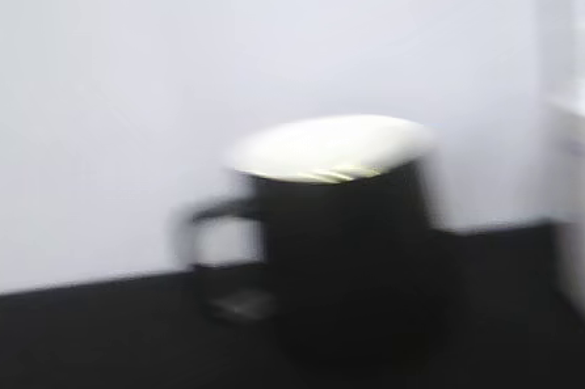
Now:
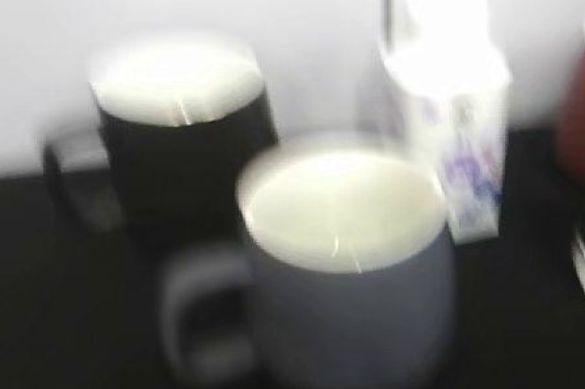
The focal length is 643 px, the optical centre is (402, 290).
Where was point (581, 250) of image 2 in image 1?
out of view
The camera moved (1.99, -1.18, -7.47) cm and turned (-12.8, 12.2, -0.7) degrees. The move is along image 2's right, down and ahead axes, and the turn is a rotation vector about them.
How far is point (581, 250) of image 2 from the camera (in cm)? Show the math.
Same point in image 1: out of view, so can't triangulate
Depth ≈ 31.2 cm
